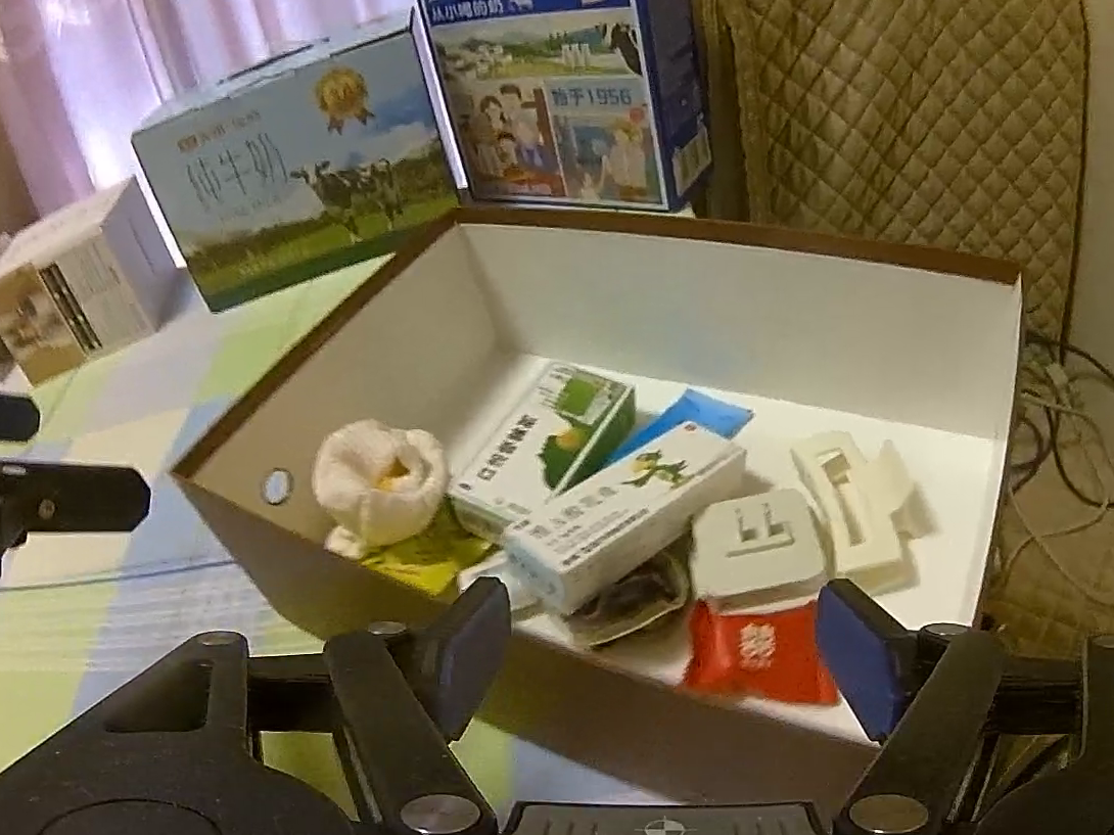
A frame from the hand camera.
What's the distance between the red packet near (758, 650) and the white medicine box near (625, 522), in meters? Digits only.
0.080
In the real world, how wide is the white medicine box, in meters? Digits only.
0.046
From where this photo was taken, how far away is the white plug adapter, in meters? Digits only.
0.342
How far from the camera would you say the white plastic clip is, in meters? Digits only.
0.357
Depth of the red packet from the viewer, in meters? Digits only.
0.308
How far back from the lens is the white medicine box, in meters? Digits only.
0.332
